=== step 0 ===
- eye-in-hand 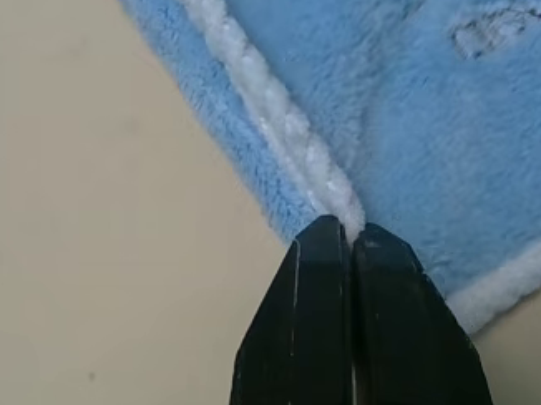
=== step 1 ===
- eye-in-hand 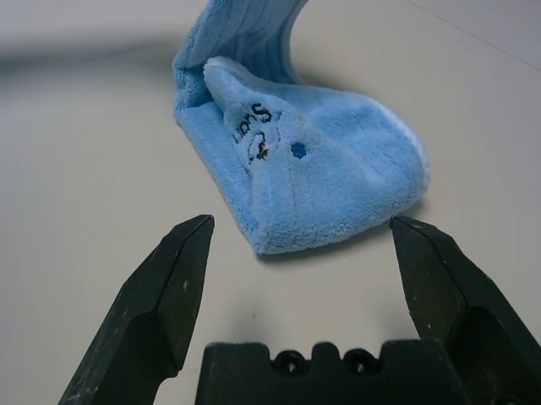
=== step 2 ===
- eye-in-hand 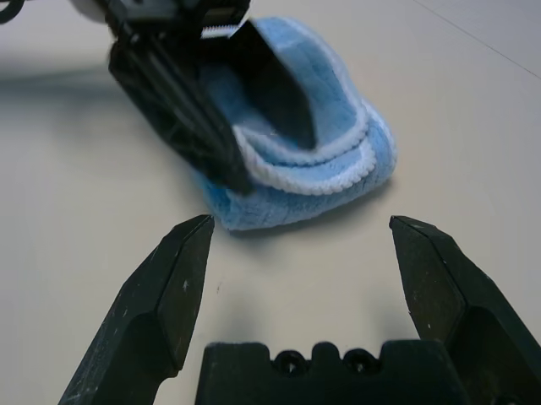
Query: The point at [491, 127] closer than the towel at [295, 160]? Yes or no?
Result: No
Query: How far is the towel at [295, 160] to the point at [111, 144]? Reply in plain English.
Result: Close to 117 mm.
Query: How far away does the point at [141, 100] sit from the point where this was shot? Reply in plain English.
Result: Maybe 155 mm.
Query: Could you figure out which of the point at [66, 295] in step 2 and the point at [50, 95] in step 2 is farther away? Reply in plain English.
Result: I think the point at [50, 95] in step 2.
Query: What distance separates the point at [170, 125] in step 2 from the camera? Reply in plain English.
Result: The point at [170, 125] in step 2 sits about 151 mm away.
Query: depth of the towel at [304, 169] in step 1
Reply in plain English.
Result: It's about 198 mm away.
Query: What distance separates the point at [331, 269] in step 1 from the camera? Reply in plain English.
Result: I'd say 184 mm.
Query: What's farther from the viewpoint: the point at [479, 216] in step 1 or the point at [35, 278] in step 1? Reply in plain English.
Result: Looks like the point at [479, 216] in step 1.
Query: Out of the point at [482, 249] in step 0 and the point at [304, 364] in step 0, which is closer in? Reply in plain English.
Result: I'd say the point at [304, 364] in step 0.
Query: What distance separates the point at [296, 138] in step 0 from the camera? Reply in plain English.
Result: Its depth is about 133 mm.
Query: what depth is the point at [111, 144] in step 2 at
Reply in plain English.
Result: Roughly 211 mm.
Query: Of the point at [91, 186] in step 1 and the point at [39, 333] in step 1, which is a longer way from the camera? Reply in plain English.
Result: the point at [91, 186] in step 1
